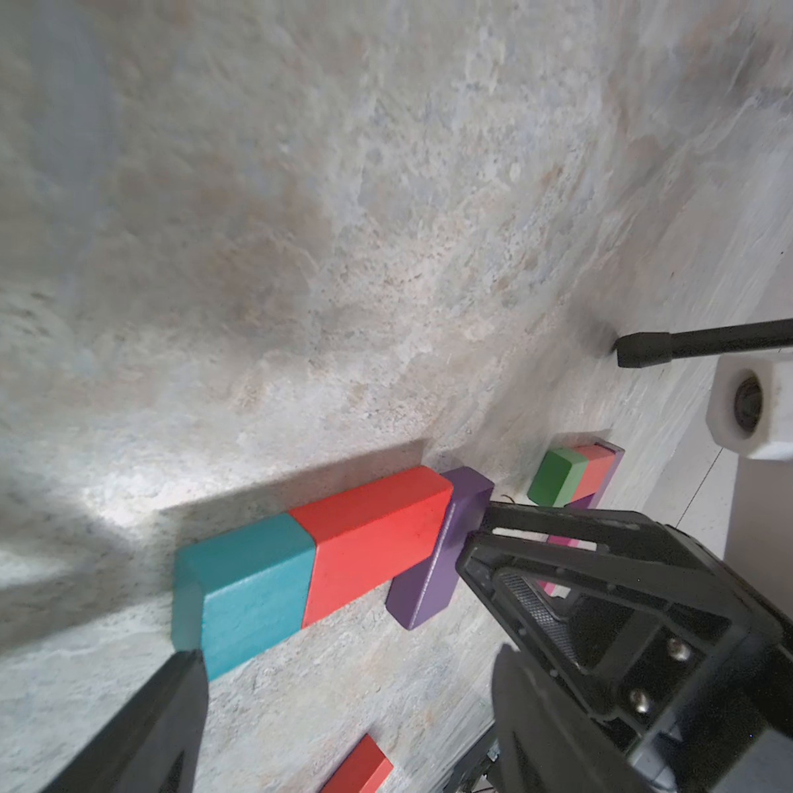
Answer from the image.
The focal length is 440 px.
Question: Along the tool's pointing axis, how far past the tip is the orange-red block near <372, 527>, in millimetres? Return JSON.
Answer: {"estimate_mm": 35}

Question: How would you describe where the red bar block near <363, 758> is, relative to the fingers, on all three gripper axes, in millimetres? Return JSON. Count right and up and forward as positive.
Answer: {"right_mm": 6, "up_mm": -165, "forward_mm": 68}

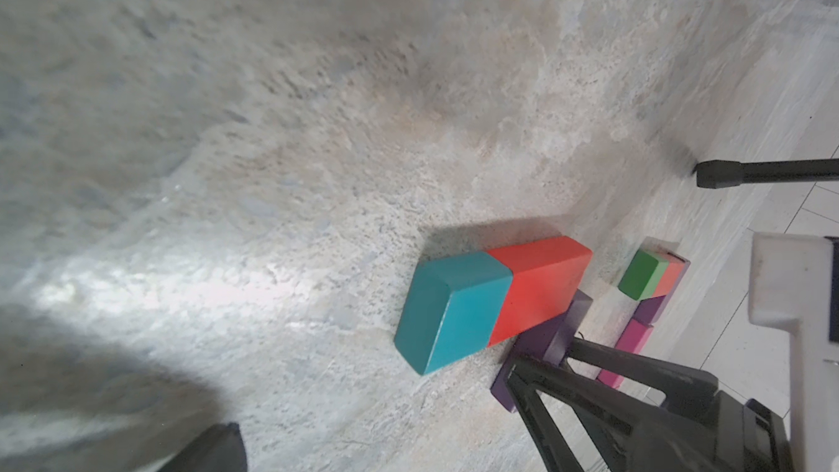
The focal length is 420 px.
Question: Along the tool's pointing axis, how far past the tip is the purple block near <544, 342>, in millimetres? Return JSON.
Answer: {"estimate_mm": 81}

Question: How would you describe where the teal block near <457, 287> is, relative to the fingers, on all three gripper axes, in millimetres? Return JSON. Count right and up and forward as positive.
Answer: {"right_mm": 5, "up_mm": 17, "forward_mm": 30}

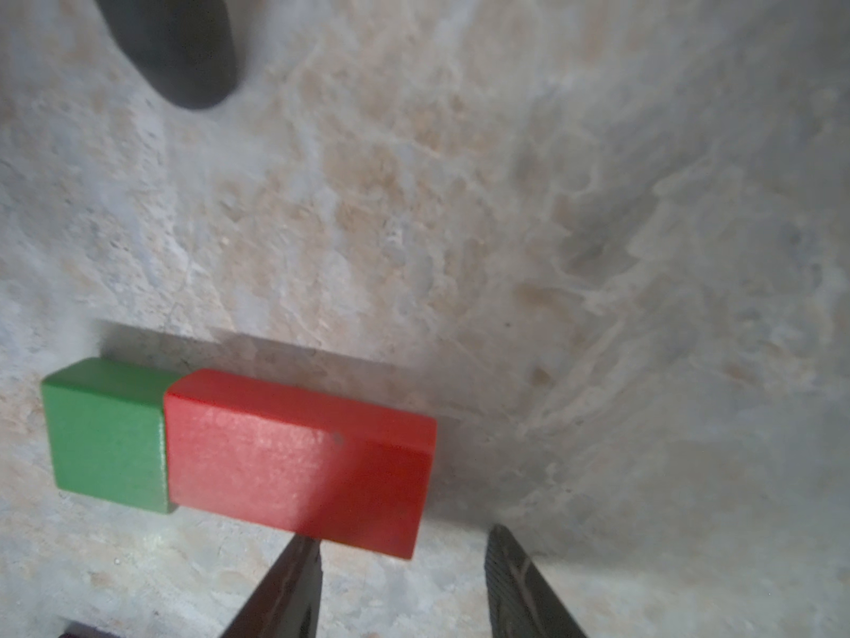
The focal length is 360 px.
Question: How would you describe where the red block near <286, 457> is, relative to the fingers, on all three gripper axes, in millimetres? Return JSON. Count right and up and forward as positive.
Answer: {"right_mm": -27, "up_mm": 28, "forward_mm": -2}

